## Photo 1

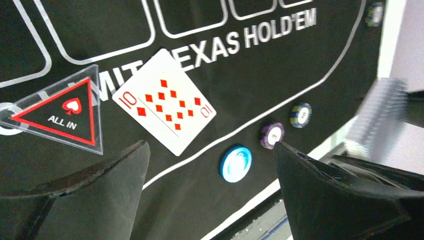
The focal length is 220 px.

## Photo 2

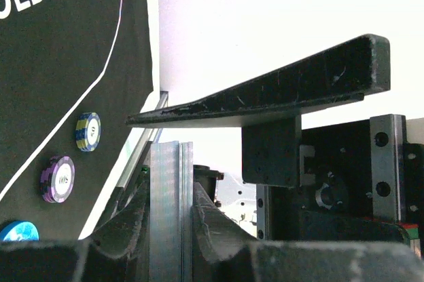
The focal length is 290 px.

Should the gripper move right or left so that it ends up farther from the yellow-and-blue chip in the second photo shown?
Right.

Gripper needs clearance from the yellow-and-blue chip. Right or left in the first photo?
Left.

